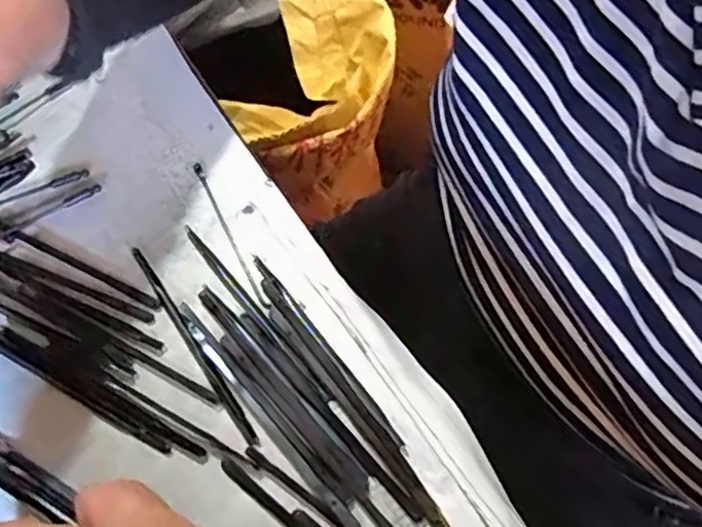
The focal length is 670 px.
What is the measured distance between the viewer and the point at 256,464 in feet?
0.758

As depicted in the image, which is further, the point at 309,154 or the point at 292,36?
the point at 292,36

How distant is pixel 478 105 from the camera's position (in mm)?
249

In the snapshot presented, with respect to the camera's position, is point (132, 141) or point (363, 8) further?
point (363, 8)

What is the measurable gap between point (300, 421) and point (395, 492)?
0.041 meters

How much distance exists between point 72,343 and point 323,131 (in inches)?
16.64

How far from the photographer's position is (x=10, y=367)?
25.4cm

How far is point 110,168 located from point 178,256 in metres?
0.062

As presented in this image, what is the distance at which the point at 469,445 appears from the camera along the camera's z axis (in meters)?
0.229

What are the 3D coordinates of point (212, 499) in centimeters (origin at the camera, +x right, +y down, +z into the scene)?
(-4.7, 8.0, 22.7)

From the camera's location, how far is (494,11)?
0.773 feet

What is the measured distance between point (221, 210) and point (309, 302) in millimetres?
62

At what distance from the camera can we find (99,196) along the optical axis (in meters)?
0.295

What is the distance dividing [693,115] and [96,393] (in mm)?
221

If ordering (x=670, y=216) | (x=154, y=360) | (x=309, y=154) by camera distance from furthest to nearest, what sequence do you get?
(x=309, y=154) → (x=154, y=360) → (x=670, y=216)

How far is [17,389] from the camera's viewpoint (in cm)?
25.0

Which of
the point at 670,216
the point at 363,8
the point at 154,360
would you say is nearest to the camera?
the point at 670,216

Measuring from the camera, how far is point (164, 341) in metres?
0.258

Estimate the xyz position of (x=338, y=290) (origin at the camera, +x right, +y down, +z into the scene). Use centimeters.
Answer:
(-0.5, 1.1, 26.4)

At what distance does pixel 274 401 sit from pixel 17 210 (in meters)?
0.147

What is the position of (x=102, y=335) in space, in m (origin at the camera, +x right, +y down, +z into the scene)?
(-0.098, 0.028, 0.262)

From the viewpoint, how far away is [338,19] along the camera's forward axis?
74.4 cm
